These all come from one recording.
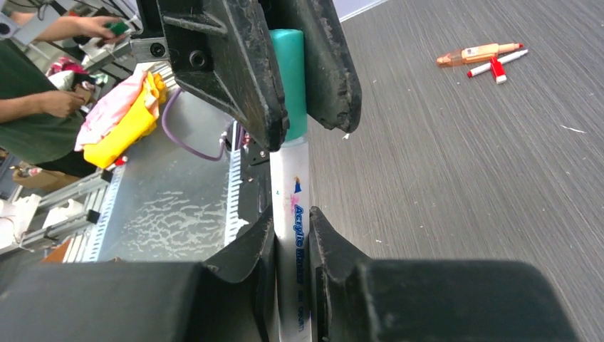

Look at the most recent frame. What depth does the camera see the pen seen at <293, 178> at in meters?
0.097 m

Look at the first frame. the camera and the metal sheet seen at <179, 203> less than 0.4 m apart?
No

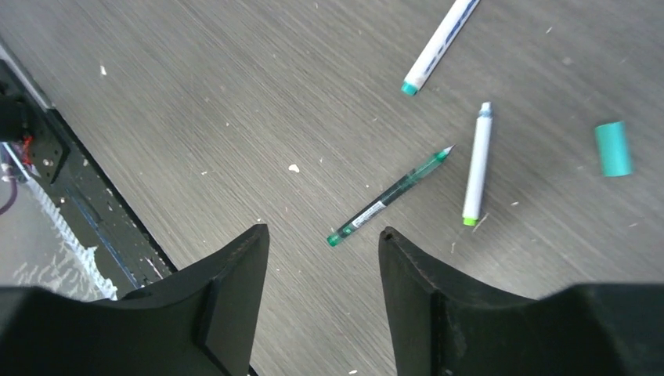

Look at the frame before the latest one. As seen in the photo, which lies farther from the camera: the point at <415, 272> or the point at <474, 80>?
The point at <474, 80>

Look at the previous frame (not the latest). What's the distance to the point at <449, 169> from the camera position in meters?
0.412 m

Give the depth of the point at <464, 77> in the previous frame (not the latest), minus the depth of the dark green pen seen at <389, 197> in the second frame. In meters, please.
0.223 m

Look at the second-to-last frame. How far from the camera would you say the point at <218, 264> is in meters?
0.078 m

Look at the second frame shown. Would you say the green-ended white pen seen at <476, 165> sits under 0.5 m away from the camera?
Yes

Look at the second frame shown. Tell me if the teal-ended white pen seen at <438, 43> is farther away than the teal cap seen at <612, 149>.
Yes

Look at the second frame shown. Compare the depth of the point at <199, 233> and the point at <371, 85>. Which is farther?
The point at <199, 233>

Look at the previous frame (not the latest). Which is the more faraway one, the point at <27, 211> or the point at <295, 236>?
The point at <27, 211>

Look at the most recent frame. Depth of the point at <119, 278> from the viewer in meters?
0.421 m

